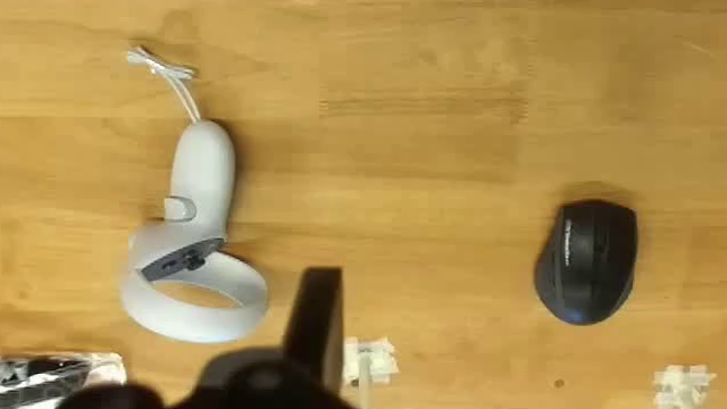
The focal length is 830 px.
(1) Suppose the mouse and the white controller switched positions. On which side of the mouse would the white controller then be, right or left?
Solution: Right
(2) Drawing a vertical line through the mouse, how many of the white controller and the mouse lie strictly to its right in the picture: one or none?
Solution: None
